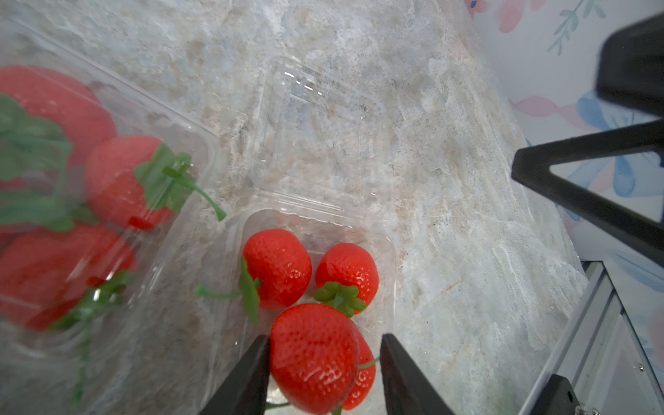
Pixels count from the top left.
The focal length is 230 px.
The gap from the gripper tips to the red strawberry seen at (314, 349) is around 0.4in.
